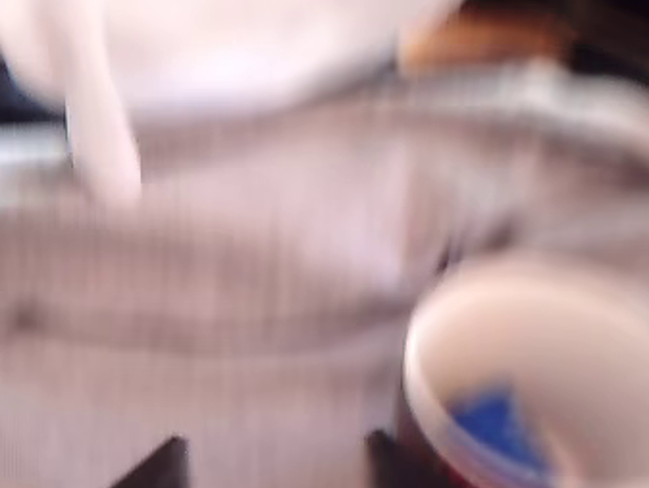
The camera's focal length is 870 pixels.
is the point at x=644, y=326 more distant from the lens than the point at x=540, y=218
(yes/no) Answer: No
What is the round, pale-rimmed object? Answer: It looks like a cup with a pale inside.
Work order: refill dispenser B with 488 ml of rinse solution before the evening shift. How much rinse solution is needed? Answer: The work order calls for 488 ml of rinse solution.
Would the point at x=590, y=112 be farther from the viewpoint than the point at x=85, y=89? (yes/no) Answer: Yes
Need the camera-distance difference: the point at x=565, y=247 minus the spot @ x=499, y=431. In mm, please. Answer: 99
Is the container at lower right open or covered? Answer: Open at the top
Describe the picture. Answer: A blurry close view shows a pale cup with something blue in it, in front of greyish-brown ribbed fabric, with dark gripper tips at the bottom edge.
